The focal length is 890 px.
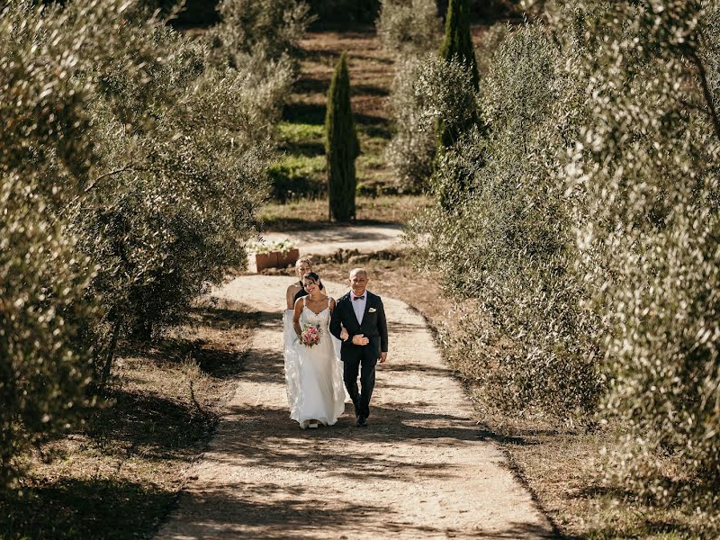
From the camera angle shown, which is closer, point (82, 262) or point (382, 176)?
point (82, 262)

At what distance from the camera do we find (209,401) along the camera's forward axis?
48.4ft

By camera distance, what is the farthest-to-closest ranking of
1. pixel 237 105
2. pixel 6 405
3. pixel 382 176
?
pixel 382 176 → pixel 237 105 → pixel 6 405

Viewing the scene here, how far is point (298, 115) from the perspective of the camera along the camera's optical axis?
1910 inches

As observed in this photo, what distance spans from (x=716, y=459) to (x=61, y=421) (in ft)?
18.1

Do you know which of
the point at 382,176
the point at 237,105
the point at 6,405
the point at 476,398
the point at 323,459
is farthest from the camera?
the point at 382,176

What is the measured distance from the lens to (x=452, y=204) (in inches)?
641

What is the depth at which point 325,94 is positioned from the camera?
51.7 m

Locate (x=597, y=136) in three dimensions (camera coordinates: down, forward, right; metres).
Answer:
(-1.33, 8.81, 2.36)

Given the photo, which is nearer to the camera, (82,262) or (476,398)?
(82,262)

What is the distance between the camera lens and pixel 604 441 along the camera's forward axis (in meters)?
12.0

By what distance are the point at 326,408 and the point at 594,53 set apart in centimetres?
631

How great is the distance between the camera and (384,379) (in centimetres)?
1623

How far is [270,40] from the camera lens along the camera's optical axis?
4452cm

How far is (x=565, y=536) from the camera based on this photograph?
9356 millimetres

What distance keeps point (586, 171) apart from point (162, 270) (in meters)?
7.76

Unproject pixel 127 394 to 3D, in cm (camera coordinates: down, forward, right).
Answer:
(203, 1443, -378)

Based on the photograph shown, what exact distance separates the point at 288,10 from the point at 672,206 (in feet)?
131

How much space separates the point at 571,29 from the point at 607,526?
18.3ft

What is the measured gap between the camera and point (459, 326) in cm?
1308

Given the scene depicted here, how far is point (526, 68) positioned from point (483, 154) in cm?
223

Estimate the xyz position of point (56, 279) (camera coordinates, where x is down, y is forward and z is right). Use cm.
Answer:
(9, 821, -281)

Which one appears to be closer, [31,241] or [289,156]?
[31,241]
